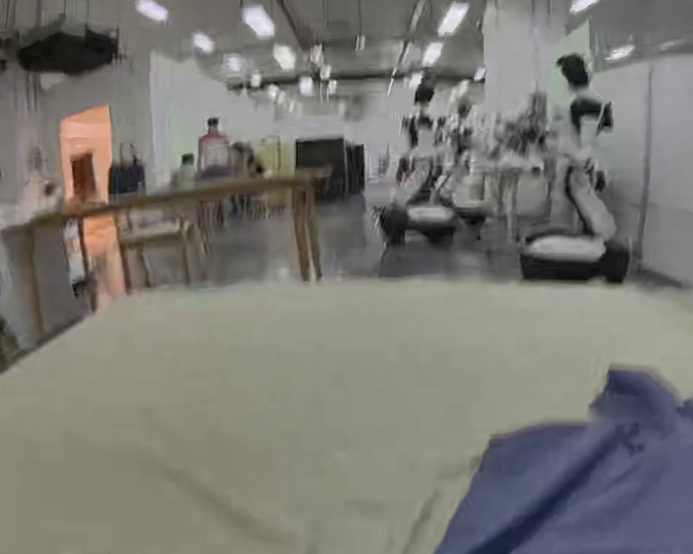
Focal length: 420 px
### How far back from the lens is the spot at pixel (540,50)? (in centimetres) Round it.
About 509 cm

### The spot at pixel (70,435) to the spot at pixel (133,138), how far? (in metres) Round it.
About 7.26 m

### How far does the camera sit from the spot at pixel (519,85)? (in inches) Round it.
About 207 in

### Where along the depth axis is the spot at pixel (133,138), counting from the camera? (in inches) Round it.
About 254 in

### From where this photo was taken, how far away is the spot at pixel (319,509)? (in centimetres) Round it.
About 35 cm

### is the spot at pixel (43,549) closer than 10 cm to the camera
No

